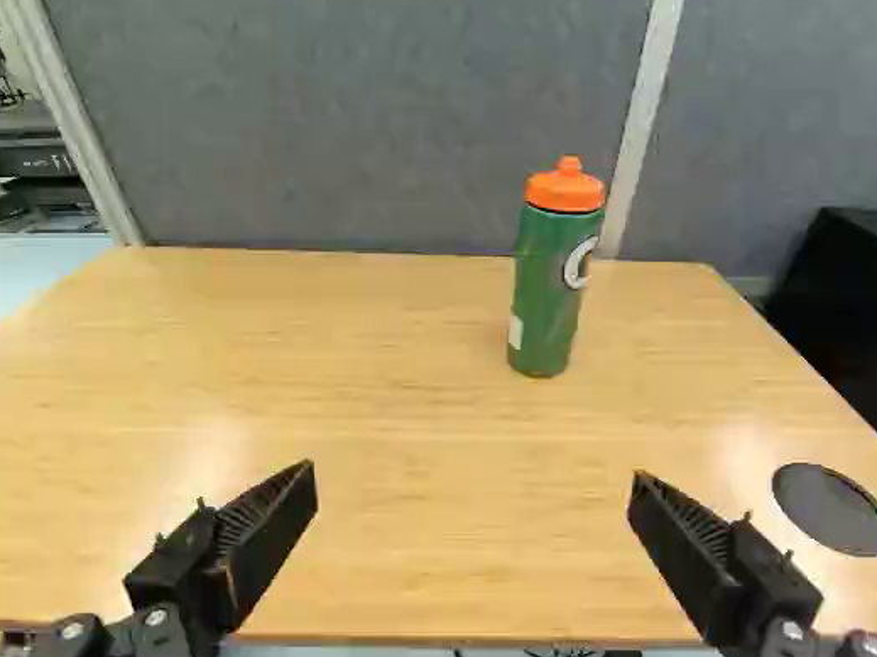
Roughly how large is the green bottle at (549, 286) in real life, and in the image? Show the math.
True span ≈ 21.9 cm
Edges: (535, 376), (571, 156)
Span in the image = √((571 − 535)² + (376 − 156)²) = 223 px
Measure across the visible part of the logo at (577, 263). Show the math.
True span ≈ 4.6 cm
Edges: (570, 288), (584, 240)
Span in the image = √((584 − 570)² + (288 − 240)²) = 50 px
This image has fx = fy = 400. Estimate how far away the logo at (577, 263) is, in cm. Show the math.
Depth = focal length × true span / span in the image = 400 × 4.6 / 50 = 36.8 cm
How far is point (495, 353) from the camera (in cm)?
50.0
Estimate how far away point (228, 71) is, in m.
0.57
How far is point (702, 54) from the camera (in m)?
0.56
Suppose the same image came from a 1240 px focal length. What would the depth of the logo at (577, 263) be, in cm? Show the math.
Depth = focal length × true span / span in the image = 1240 × 4.6 / 50 = 114.1 cm
